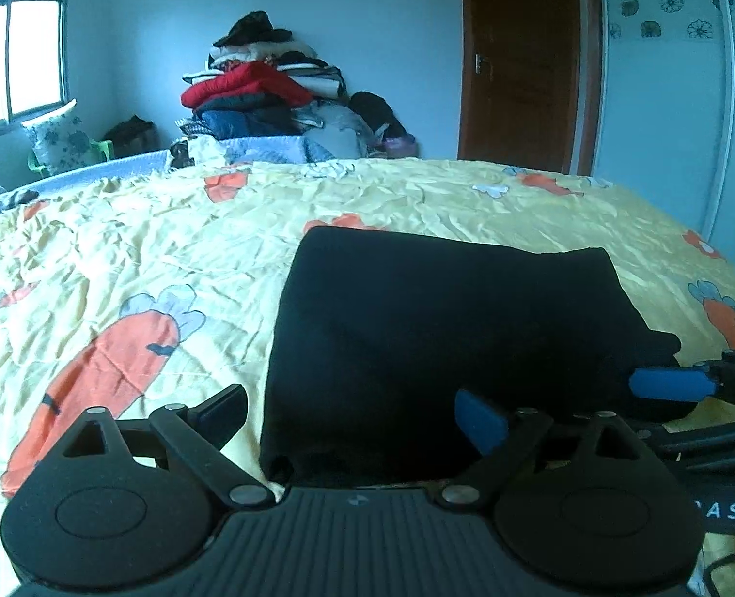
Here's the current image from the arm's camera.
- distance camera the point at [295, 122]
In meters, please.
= 1.651
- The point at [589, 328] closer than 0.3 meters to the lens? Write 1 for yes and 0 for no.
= 1
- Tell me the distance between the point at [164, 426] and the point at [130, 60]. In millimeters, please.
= 2834
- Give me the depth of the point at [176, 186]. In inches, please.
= 21.8
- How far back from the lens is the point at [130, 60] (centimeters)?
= 170.7
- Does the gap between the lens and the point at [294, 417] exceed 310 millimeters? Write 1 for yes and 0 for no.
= 0
